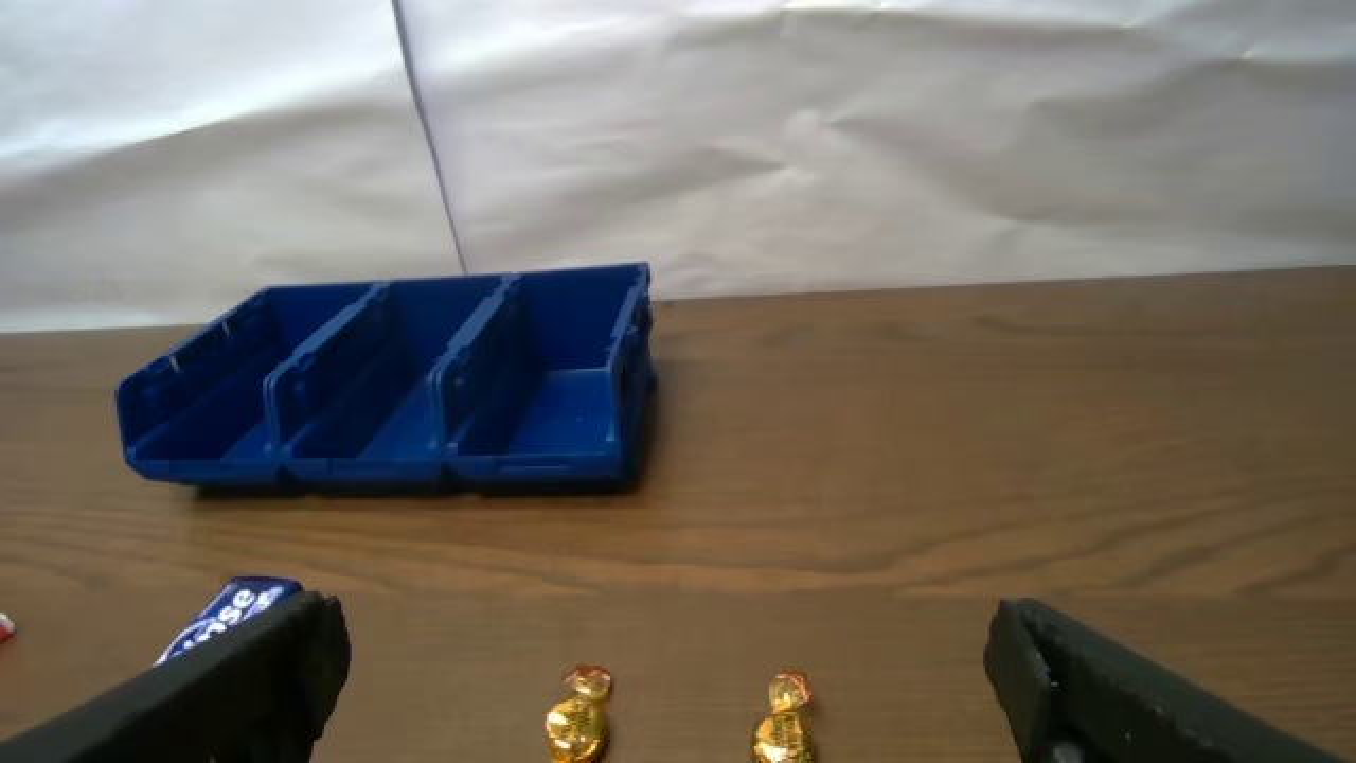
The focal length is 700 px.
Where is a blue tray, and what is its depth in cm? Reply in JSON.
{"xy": [469, 380], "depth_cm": 39.9}
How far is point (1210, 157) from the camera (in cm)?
50.8
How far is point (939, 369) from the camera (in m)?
0.47
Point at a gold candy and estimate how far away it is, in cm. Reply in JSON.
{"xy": [577, 719], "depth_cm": 26.2}
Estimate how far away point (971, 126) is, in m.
0.51
